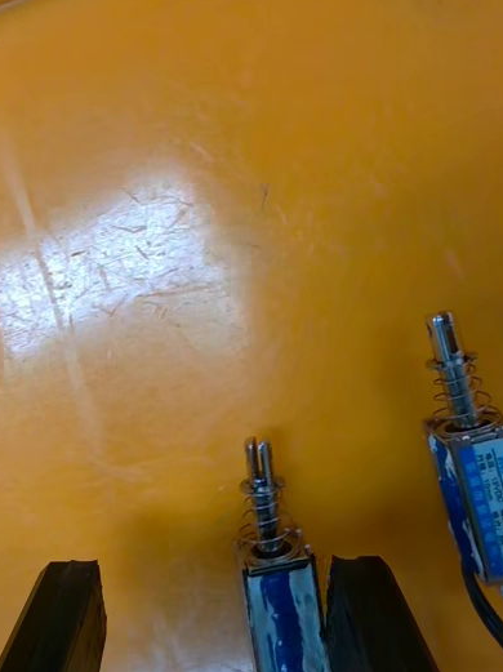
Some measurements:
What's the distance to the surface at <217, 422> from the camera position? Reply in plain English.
About 0.115 metres.

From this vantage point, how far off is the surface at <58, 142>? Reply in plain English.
The camera is 0.111 metres from the surface at <58, 142>.

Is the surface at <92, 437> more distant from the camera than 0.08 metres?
yep

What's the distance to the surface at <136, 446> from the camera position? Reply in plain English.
0.116 metres or so.

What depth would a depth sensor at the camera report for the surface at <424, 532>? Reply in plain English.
About 0.115 metres.

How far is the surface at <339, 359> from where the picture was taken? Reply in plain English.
Roughly 0.113 metres from the viewpoint.

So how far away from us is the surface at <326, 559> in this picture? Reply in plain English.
Somewhere near 0.116 metres.

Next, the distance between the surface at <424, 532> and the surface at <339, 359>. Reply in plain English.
Close to 0.043 metres.

